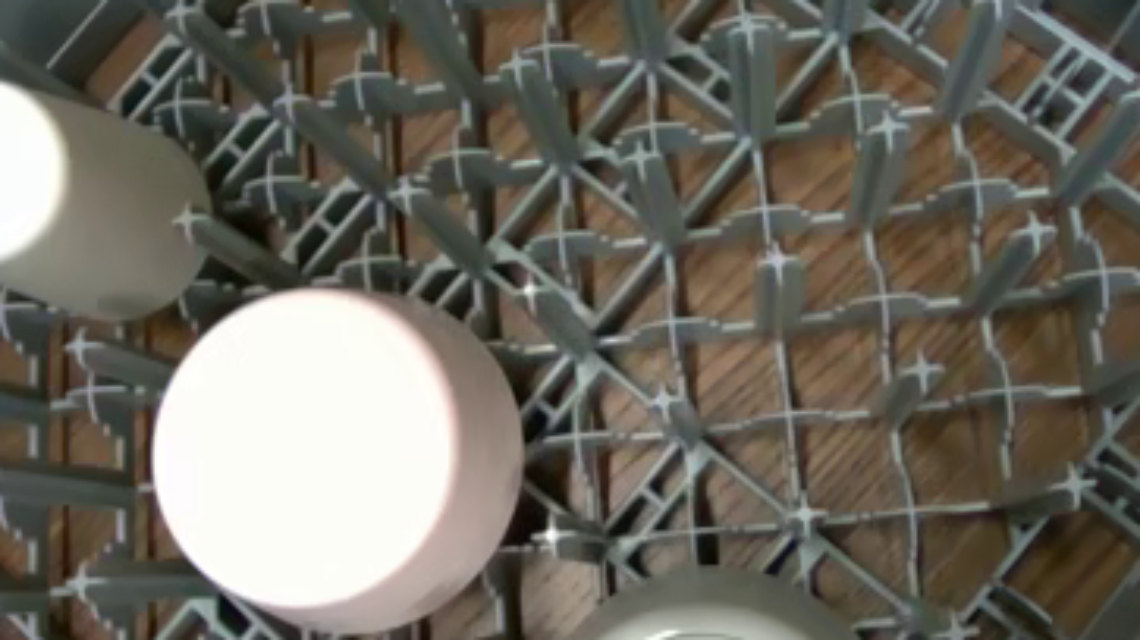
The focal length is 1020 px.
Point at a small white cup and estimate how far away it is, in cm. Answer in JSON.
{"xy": [39, 189], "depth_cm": 30.3}
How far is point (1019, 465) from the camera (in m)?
0.364
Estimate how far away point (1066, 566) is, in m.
0.358
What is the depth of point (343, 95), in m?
0.402
